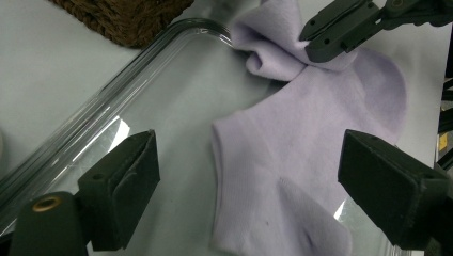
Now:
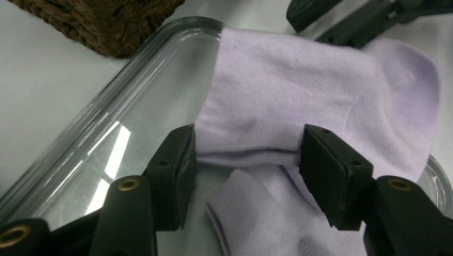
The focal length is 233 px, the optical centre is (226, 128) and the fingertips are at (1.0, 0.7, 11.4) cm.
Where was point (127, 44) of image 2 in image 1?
[142, 36]
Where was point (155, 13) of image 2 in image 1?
[167, 11]
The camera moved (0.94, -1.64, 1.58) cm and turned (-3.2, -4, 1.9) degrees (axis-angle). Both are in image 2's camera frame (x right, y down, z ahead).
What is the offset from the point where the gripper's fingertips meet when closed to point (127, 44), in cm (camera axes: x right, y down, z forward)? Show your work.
In image 1: (142, 36)
Lens distortion: small
Corrected for the turn = (142, 36) rotated by (3.2, 4, -1.9) degrees = (155, 26)
Shift in x = 155 - 127 = 28 px
Pixels from centre = 155 - 226 = -71 px
Depth = (focal length * move right - pixels from centre * move ahead) / shift = (233 * 0.94 - (-71) * 1.58) / 28 = (219.02 - (-112.18)) / 28 = 331.2 / 28 = 11.8 cm
Right of the camera = (x - centre x) * depth / focal length = (127 - 226) * 11.8 / 233 = -5.0 cm
Down from the camera = (y - centre y) * depth / focal length = (44 - 128) * 11.8 / 233 = -4.3 cm
From the fingertips = (right, down, depth) - fingertips = (-5.0, -4.3, 11.8) - (1.0, 0.7, 11.4) = (-6.0, -5.0, 0.4) cm
Between the fingers? no
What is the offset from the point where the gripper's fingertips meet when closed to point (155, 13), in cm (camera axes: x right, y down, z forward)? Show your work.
In image 1: (167, 11)
Lens distortion: small
Corrected for the turn = (167, 11) rotated by (3.2, 4, -1.9) degrees = (178, -2)
Shift in x = 178 - 155 = 23 px
Pixels from centre = 178 - 226 = -48 px
Depth = (focal length * move right - pixels from centre * move ahead) / shift = (233 * 0.94 - (-48) * 1.58) / 23 = (219.02 - (-75.84)) / 23 = 294.86 / 23 = 12.8 cm
Right of the camera = (x - centre x) * depth / focal length = (155 - 226) * 12.8 / 233 = -3.9 cm
Down from the camera = (y - centre y) * depth / focal length = (13 - 128) * 12.8 / 233 = -6.3 cm
From the fingertips = (right, down, depth) - fingertips = (-3.9, -6.3, 12.8) - (1.0, 0.7, 11.4) = (-4.9, -7.0, 1.4) cm
Between the fingers? no
